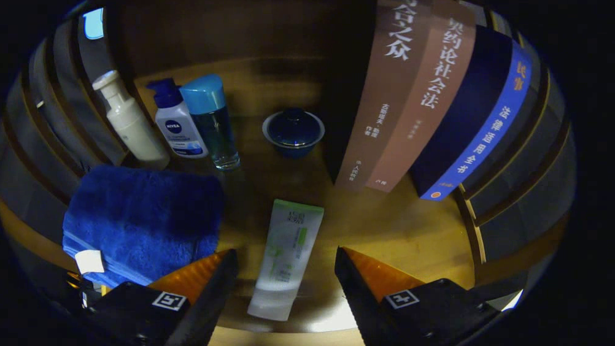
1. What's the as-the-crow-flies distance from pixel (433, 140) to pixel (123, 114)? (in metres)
around 0.367 m
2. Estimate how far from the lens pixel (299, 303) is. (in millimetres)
around 151 mm
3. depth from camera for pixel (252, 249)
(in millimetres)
around 184 mm
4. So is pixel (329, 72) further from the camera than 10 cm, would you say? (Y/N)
Y
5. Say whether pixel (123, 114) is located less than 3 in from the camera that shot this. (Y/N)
N
